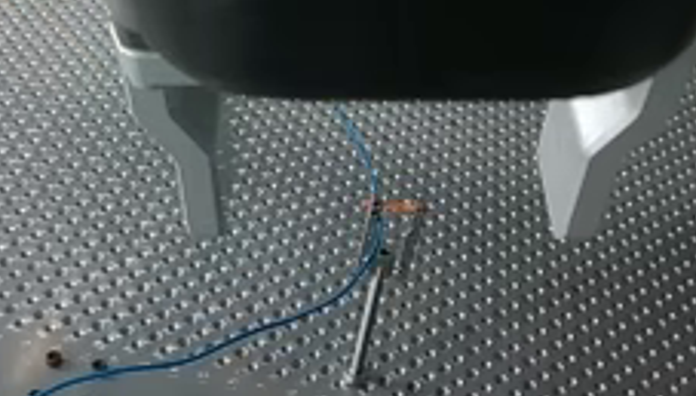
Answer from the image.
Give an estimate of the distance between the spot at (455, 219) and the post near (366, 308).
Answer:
About 179 millimetres
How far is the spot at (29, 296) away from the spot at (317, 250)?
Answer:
About 213 millimetres
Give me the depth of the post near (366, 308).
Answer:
About 611 millimetres
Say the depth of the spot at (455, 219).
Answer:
About 764 millimetres
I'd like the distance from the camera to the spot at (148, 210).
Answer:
About 723 millimetres
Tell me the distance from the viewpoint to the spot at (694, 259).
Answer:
About 769 millimetres
